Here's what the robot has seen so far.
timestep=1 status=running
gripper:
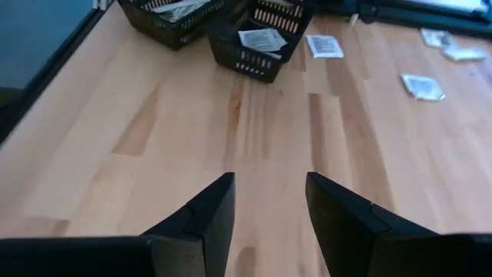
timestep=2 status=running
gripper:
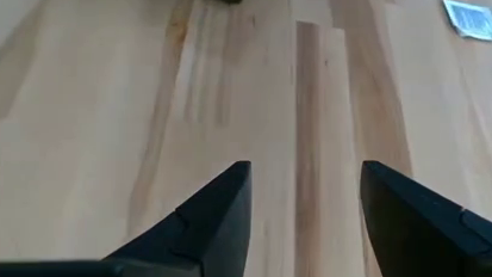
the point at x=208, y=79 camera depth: 28.3 centimetres.
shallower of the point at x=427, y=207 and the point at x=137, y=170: The point at x=427, y=207.
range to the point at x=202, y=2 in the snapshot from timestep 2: 31.6 centimetres.
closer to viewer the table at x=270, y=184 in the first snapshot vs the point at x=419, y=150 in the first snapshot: The table at x=270, y=184 in the first snapshot.
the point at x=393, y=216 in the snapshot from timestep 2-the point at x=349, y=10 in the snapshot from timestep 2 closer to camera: The point at x=393, y=216 in the snapshot from timestep 2.
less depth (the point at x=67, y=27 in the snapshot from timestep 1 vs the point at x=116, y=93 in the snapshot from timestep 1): The point at x=116, y=93 in the snapshot from timestep 1.
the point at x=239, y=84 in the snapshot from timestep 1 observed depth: 33.4 centimetres.
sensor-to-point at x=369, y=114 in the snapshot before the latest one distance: 33.4 centimetres.
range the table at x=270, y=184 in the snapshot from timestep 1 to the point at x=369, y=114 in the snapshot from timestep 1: 17.9 centimetres.
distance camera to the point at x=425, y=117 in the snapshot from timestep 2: 29.9 centimetres.
